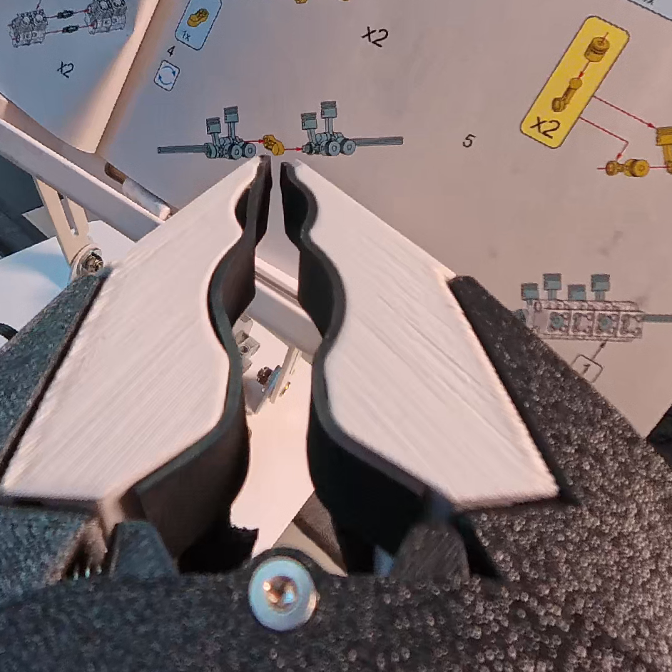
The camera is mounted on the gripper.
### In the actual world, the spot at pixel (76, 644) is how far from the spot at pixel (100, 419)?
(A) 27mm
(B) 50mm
A

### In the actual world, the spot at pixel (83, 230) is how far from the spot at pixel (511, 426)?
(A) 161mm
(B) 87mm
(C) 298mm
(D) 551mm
C

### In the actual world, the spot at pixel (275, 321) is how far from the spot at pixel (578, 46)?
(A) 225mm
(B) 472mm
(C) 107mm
C

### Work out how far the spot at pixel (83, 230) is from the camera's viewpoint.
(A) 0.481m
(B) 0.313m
B

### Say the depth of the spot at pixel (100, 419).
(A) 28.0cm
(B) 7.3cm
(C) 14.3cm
B

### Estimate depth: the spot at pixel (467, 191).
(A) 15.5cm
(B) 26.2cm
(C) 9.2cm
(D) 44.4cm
A

